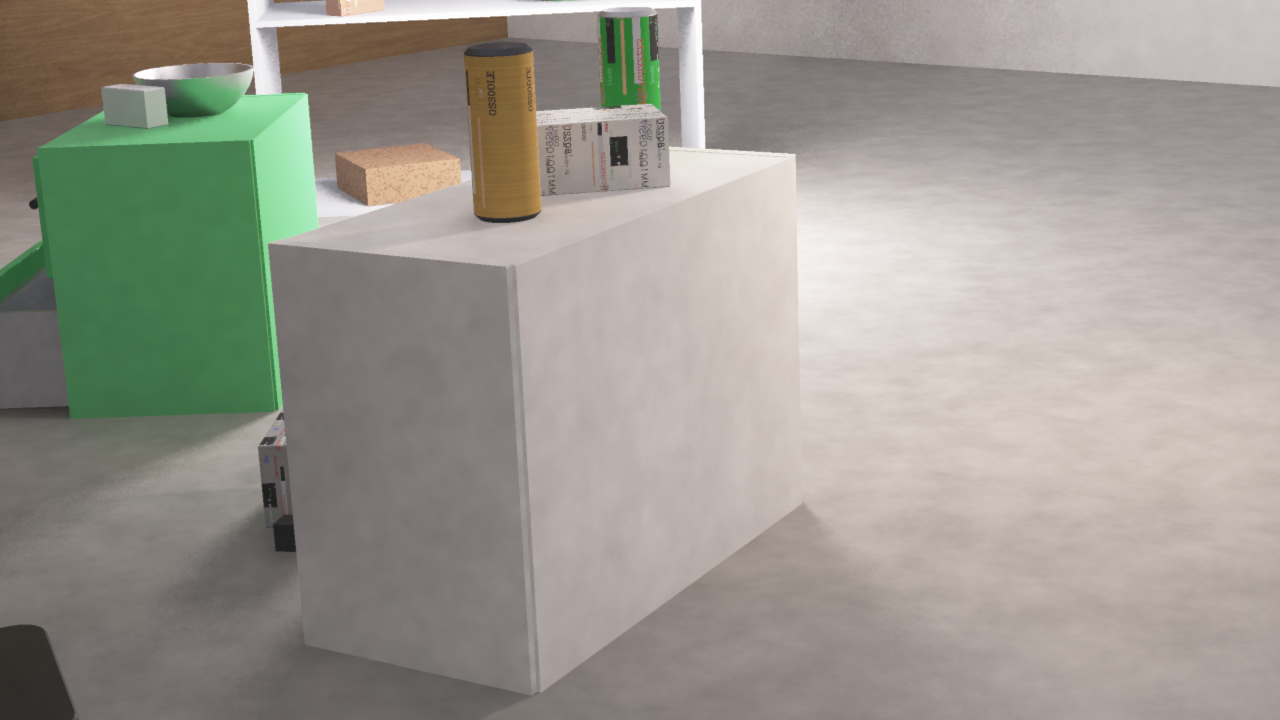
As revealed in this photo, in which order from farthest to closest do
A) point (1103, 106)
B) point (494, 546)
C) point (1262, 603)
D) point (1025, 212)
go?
point (1103, 106) > point (1025, 212) > point (1262, 603) > point (494, 546)

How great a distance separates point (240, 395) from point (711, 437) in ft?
2.376

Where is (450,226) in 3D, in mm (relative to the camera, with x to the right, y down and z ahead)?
(-146, -103, 1541)

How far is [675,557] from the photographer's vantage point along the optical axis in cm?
165.7

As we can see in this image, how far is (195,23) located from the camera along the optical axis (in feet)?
15.669

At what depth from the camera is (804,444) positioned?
6.663 feet

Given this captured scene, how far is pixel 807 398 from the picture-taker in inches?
85.94

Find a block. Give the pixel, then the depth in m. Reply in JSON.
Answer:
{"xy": [134, 106], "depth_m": 2.241}

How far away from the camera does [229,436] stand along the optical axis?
2.134 meters

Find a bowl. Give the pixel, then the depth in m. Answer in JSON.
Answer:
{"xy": [199, 90], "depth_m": 2.269}

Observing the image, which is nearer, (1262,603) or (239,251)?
(1262,603)

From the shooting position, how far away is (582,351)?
1493 mm

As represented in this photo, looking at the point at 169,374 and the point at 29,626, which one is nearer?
the point at 29,626

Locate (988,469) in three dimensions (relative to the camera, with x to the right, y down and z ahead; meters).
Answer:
(0.338, 0.106, 1.935)

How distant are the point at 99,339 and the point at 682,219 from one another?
0.866 m

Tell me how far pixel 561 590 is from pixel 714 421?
25.5 cm

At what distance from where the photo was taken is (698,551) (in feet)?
5.549

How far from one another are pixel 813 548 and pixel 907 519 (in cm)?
11.0

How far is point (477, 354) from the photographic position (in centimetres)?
143.2
